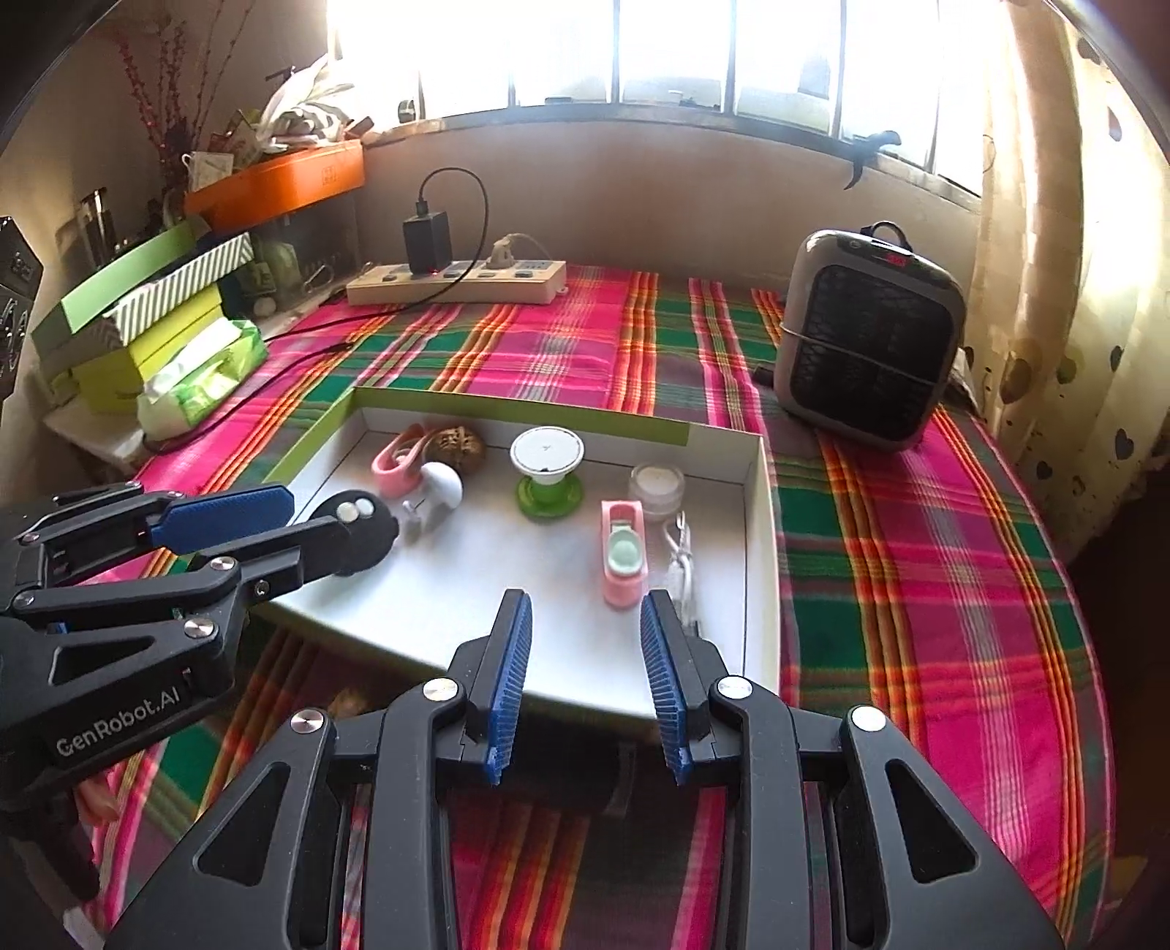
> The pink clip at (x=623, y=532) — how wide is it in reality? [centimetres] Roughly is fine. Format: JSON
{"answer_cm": 2}
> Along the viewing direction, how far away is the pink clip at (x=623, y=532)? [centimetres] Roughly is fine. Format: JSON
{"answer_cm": 18}
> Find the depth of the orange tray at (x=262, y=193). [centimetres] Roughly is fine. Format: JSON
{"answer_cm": 35}
